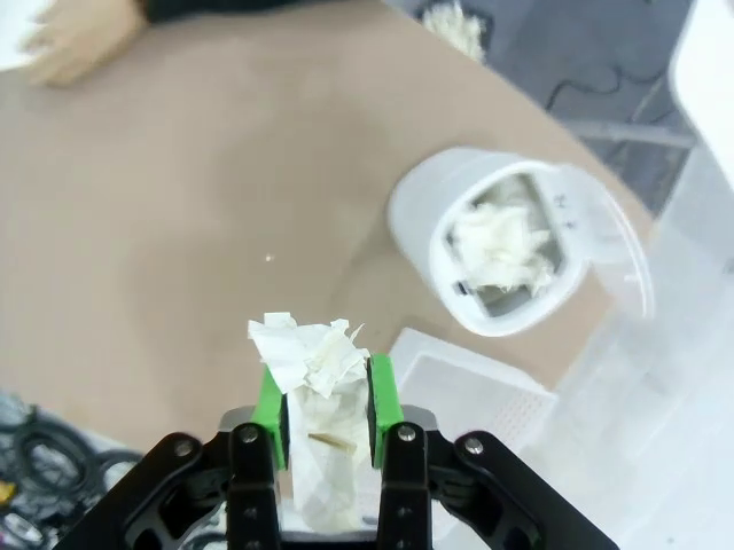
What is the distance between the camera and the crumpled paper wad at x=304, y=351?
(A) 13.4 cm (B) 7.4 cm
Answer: A
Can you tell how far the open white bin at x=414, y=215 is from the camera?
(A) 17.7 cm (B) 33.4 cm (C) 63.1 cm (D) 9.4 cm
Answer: B
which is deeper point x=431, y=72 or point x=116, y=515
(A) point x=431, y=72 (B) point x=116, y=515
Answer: A
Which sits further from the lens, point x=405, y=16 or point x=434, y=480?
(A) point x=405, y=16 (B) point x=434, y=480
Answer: A
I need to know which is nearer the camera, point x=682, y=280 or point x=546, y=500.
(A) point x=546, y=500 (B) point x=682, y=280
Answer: A
